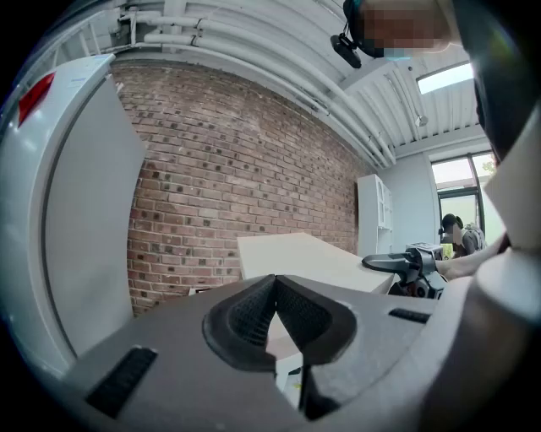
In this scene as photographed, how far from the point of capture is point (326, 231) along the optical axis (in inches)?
48.37

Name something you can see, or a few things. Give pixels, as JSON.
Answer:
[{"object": "board", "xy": [296, 253]}]

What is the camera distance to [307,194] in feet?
3.69

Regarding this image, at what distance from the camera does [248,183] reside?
0.86 m

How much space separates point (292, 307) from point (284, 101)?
1.64 meters

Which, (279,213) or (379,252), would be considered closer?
(279,213)

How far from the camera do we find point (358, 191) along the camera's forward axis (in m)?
1.52

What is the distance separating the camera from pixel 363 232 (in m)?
1.39

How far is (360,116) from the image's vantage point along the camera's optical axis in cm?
119.1

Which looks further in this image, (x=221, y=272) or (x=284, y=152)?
(x=284, y=152)

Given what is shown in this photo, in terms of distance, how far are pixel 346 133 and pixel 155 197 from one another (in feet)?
7.67

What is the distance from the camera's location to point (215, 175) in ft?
2.46

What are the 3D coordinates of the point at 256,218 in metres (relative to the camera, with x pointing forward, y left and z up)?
(0.873, 0.108, -0.025)

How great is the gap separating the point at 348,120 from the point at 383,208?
48.74 inches

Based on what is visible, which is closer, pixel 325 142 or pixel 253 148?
pixel 253 148

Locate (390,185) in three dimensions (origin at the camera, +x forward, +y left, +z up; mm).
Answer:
(2068, -2458, 615)

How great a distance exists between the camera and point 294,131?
43.99 inches

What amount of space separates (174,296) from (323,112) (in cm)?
232.1
